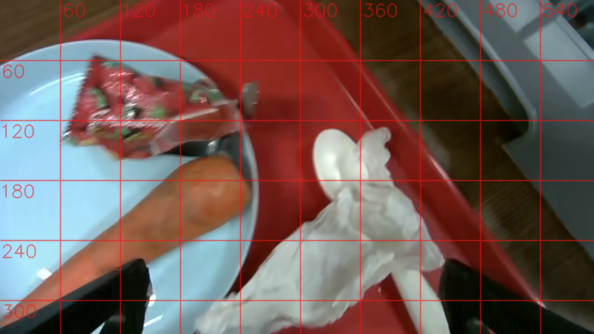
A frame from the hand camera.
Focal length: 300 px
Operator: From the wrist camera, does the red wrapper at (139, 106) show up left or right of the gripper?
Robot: left
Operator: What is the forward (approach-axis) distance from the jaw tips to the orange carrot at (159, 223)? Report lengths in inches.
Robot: 1.8
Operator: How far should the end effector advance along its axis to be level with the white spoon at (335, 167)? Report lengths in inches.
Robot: 3.6
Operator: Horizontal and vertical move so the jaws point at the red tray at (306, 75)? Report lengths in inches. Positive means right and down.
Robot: 0.3, -1.5
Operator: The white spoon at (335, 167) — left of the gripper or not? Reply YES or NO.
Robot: NO
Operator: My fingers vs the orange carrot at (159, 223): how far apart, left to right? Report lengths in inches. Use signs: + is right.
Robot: -2.5
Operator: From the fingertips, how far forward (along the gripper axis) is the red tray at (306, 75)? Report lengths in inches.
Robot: 5.4
